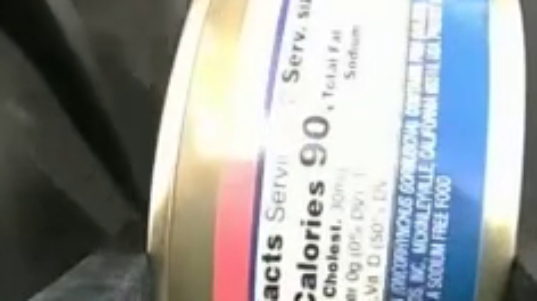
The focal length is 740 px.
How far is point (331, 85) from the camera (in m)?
0.09
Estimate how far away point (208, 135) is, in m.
0.09
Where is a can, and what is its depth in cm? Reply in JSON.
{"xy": [337, 167], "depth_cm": 9.0}
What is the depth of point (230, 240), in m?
0.09
